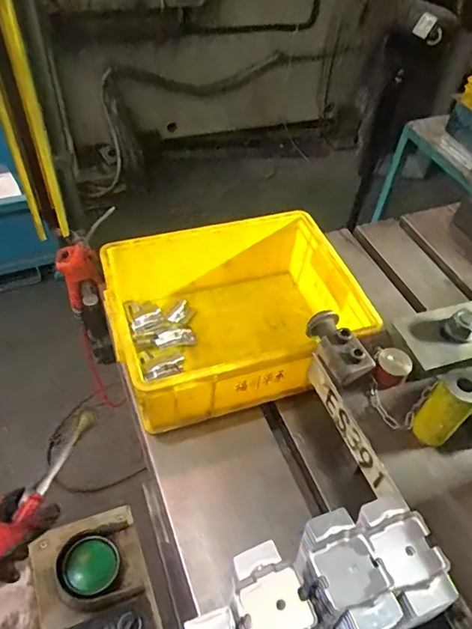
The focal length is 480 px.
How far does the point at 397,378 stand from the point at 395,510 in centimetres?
17.0

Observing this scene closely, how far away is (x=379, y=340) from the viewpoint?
62.7 cm

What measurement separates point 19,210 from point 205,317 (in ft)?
4.398

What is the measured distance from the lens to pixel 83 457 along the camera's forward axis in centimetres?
162.8

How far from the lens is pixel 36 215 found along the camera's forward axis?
31.16 inches

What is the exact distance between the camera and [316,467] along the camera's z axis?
25.62 inches

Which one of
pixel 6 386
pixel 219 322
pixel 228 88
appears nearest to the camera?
pixel 219 322

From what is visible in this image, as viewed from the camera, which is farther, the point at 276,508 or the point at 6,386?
the point at 6,386

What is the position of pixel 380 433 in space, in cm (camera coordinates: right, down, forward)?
(16.4, 13.4, 53.8)

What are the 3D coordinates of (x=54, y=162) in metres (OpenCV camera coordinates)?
(-0.288, -0.240, 0.755)

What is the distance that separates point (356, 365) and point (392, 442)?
3.69 inches

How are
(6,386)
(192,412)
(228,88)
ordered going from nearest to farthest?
(192,412), (6,386), (228,88)

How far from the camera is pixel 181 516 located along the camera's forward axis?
595 millimetres

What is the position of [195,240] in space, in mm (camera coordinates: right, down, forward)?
(-62, -114, 736)

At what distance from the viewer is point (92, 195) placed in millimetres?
2592

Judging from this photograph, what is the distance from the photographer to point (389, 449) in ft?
1.737

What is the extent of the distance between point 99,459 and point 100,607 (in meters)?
1.054

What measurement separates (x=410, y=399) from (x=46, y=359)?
1.422m

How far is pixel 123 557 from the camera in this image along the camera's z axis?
667 mm

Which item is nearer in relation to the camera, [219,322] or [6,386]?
[219,322]

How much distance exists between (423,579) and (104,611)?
43.7cm

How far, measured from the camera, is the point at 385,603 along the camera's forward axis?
36.5 cm

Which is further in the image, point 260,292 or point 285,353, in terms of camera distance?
point 260,292
